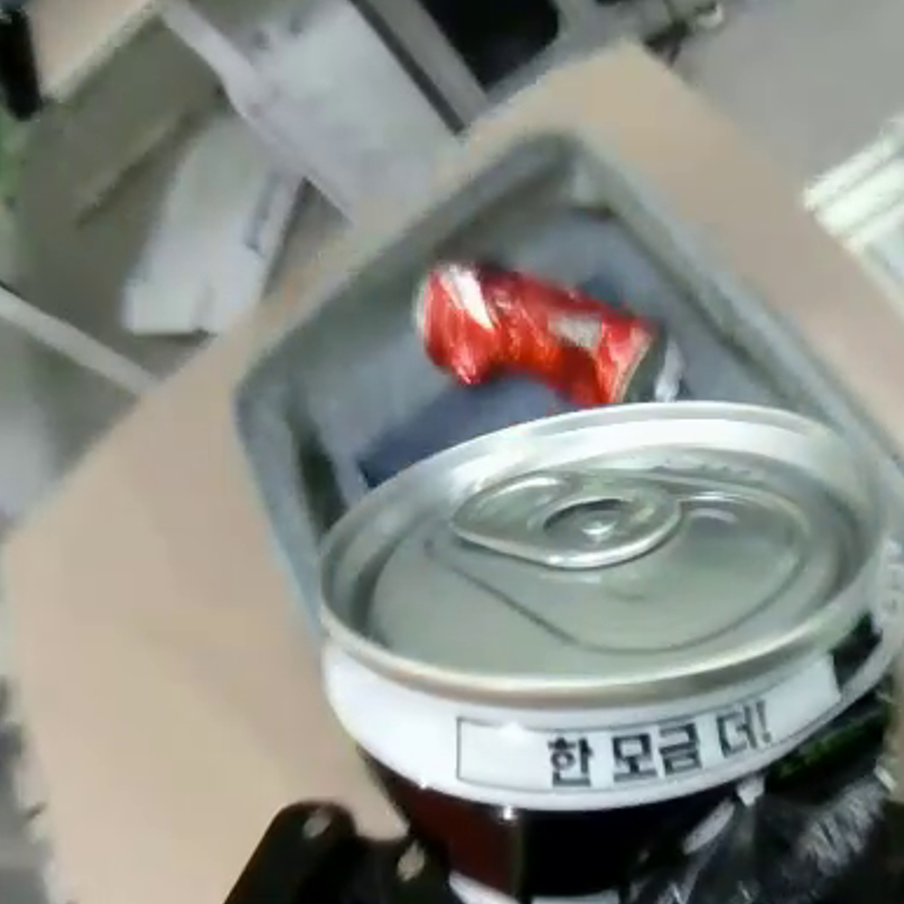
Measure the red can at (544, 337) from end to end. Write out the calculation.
True span ≈ 13.0 cm
Edges: (417, 312), (681, 364)
Span in the image = √((681 - 417)² + (364 - 312)²) = 269 px
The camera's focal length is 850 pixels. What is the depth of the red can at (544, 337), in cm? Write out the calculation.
Depth = focal length · true span / span in the image = 850 · 13.0 / 269 = 41.1 cm
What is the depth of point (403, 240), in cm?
39.9
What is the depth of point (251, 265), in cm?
176.2
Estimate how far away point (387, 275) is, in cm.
41.1
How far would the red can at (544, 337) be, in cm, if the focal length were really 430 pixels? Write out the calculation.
Depth = focal length · true span / span in the image = 430 · 13.0 / 269 = 20.8 cm
